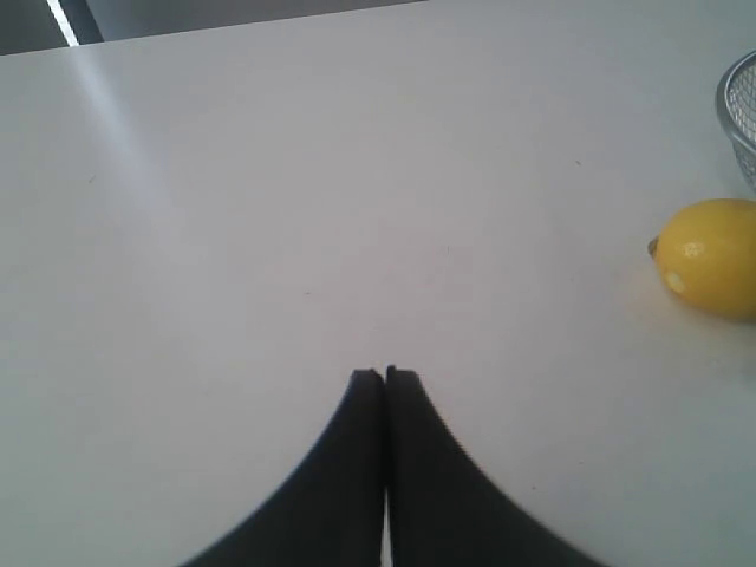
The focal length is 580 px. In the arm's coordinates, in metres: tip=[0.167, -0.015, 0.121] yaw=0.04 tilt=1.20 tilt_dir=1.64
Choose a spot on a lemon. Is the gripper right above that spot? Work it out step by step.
Lemon: at (711, 255)
Going straight down, the gripper lands: below the picture
Gap right in the picture ~ 0.142 m
Gap up in the picture ~ 0.125 m
Picture right, in the arm's axes = (cos(yaw), sin(yaw)) = (cos(0.04), sin(0.04)) = (0.999, 0.040)
Picture up, in the arm's axes = (-sin(yaw), cos(yaw)) = (-0.040, 0.999)
Move = gap right * picture right + gap up * picture up = 0.142 * (0.999, 0.040) + 0.125 * (-0.040, 0.999) = (0.137, 0.131) m
Target = tip + move = (0.167, -0.015) + (0.137, 0.131) = (0.304, 0.116) m
Distance to move = sqrt(0.137**2 + 0.131**2) = 0.190 m
Lined up (within 0.02 m)? 0.190 >= 0.02, so no
